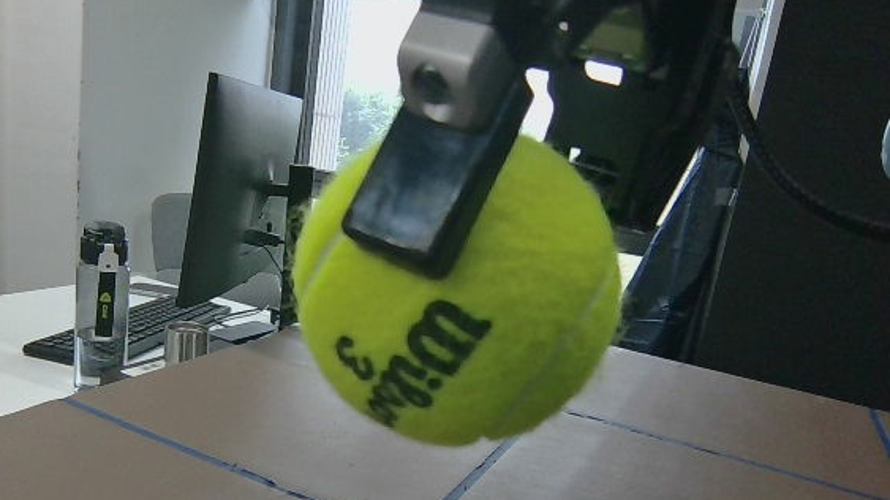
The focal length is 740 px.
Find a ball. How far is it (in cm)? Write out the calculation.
Position in the image: (463, 356)
Opposite edges: (298, 307), (618, 279)
Span in the image = √((618 − 298)² + (307 − 279)²) = 321 px
Physical span ≈ 6.2 cm
Depth = focal length × physical span ÷ span in the image = 740 × 6.2 ÷ 321 = 14.3 cm
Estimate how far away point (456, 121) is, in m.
0.127
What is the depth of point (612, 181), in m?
0.205
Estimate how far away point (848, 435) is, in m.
0.977
